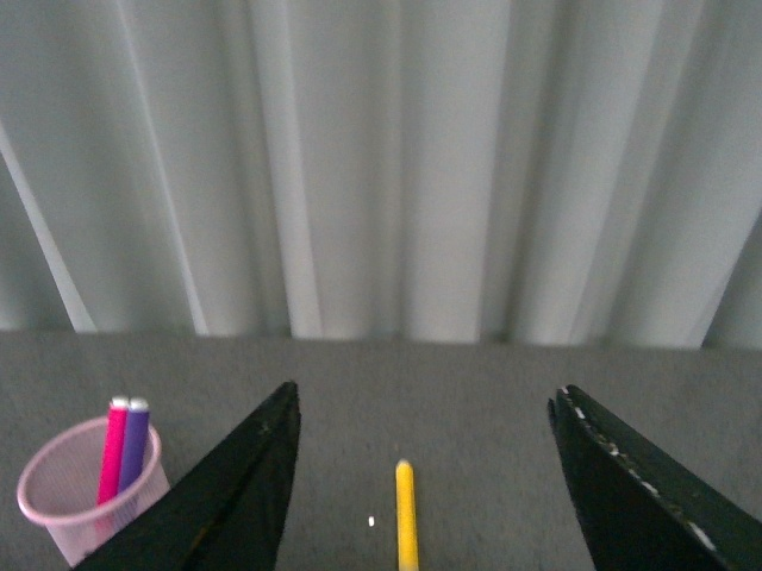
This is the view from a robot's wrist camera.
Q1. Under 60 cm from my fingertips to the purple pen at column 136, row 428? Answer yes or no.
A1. yes

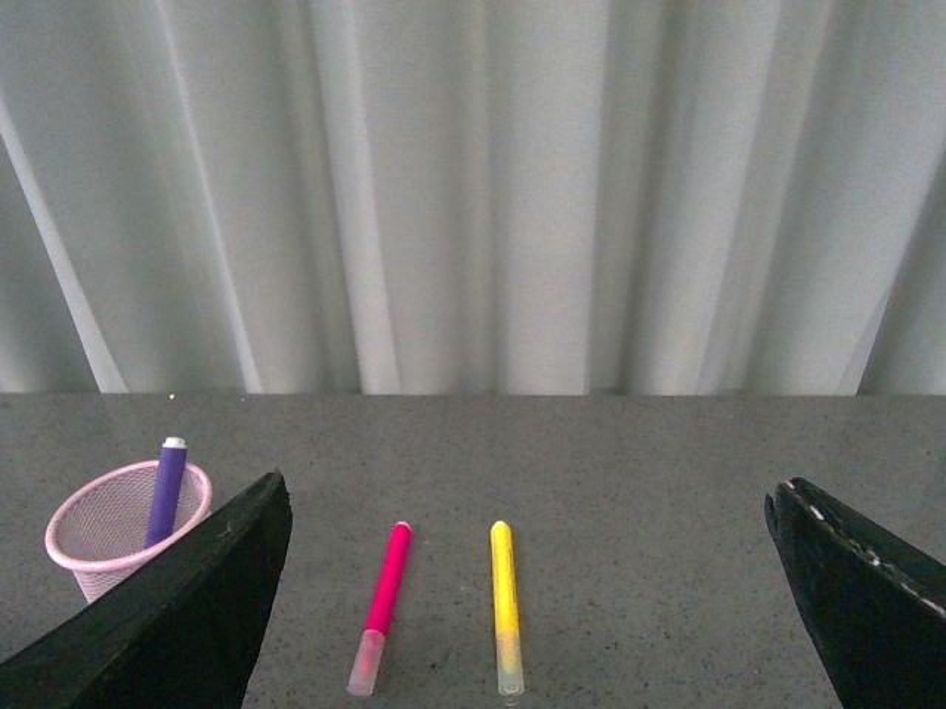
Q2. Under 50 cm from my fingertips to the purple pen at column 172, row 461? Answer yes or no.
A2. yes

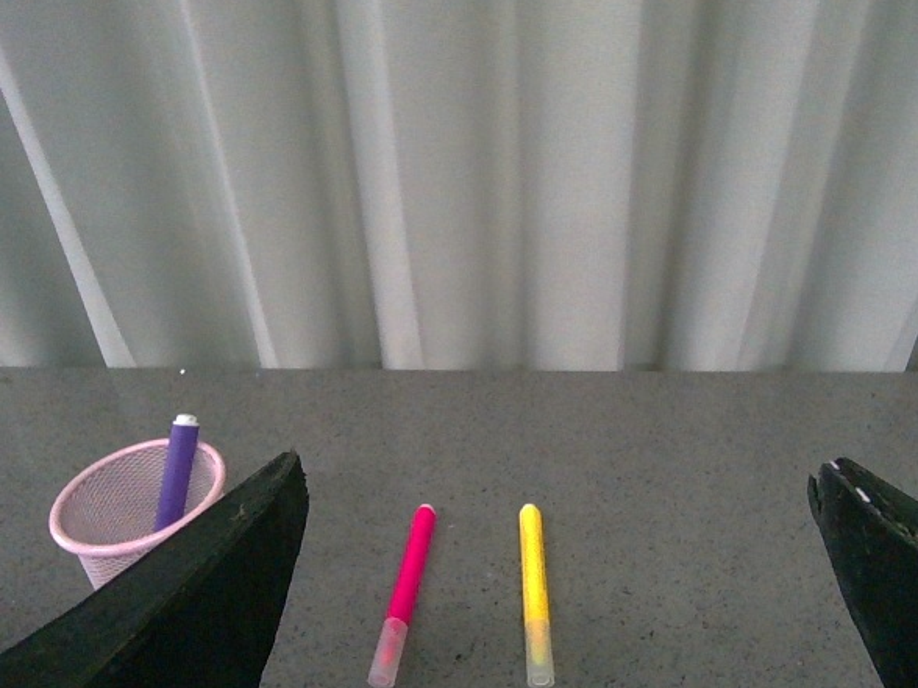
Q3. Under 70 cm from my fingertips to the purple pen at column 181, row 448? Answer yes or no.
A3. yes

